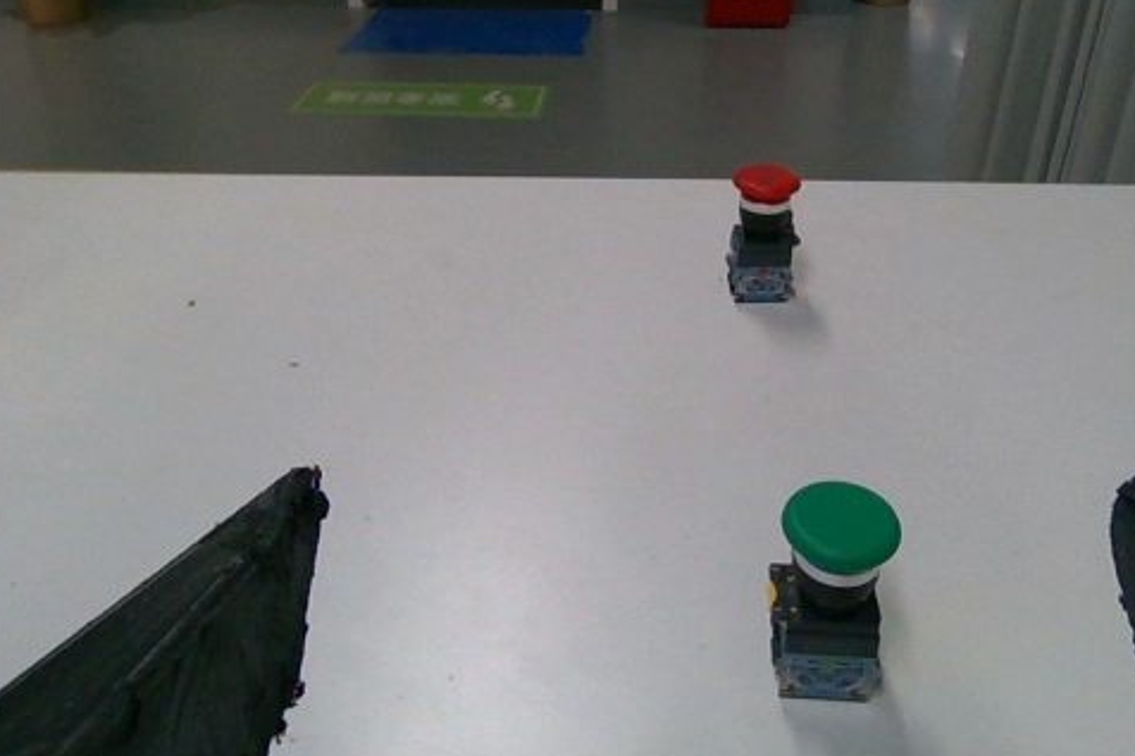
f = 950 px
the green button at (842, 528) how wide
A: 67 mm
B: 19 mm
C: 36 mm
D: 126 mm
C
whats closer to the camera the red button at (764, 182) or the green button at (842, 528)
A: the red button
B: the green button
B
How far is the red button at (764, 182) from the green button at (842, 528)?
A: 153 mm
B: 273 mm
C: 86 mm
B
